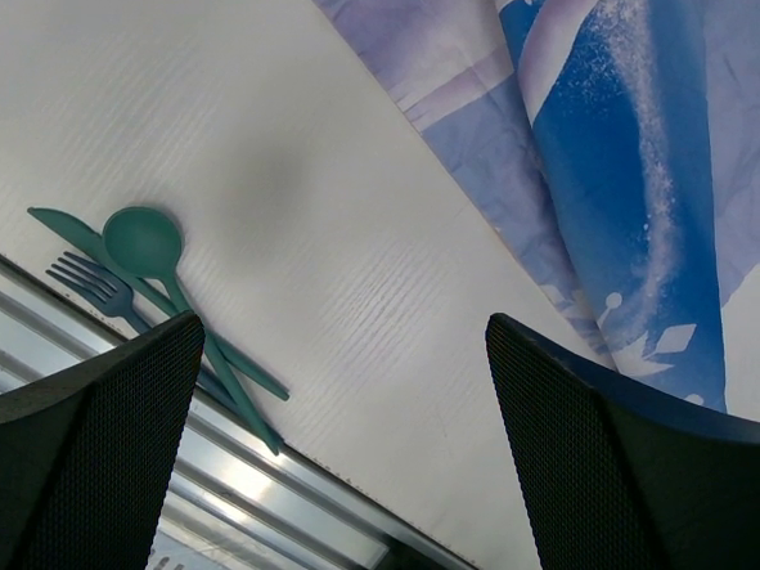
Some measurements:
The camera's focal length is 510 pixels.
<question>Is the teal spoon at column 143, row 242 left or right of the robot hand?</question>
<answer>left</answer>
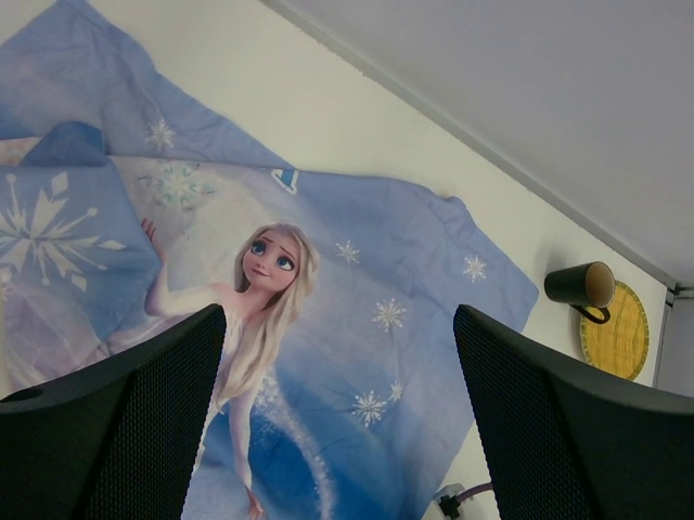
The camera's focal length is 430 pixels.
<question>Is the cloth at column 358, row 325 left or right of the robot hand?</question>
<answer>right</answer>
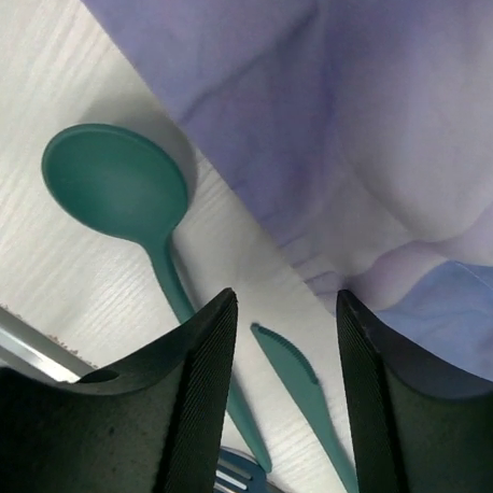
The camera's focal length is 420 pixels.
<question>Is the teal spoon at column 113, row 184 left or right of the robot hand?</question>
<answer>left</answer>
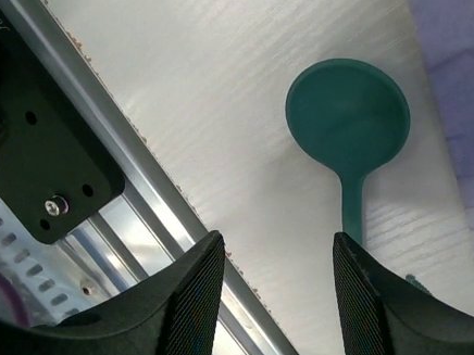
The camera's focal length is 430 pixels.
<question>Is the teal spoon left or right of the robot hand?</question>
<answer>right</answer>
